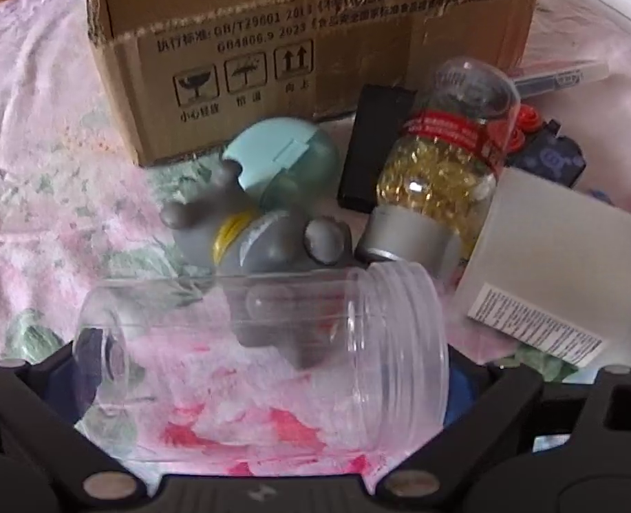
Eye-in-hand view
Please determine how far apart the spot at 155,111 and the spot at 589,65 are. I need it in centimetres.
Around 24.6 centimetres
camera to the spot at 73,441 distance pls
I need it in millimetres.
Around 69 millimetres
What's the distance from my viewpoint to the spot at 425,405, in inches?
Around 4.7 inches
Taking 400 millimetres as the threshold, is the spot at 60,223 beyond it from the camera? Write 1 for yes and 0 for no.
0
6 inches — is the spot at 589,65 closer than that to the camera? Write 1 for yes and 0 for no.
0
